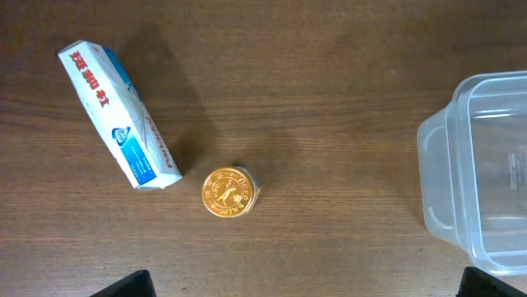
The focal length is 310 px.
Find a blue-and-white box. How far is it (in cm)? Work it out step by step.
Location: (110, 100)
Edges: (78, 41), (159, 188)
Apparent size = √((159 − 78)² + (188 − 41)²) = 168 px
Real size ≈ 12.6 cm
Distance = focal length × real size ÷ apparent size = 310 × 12.6 ÷ 168 = 23.2 cm
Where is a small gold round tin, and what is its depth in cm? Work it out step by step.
Location: (230, 188)
Edges: (231, 166), (231, 217)
Apparent size = 217 − 166 = 51 px
Real size ≈ 3.8 cm
Distance = focal length × real size ÷ apparent size = 310 × 3.8 ÷ 51 = 23.1 cm
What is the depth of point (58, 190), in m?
0.282
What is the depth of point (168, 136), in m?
0.290
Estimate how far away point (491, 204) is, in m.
0.303
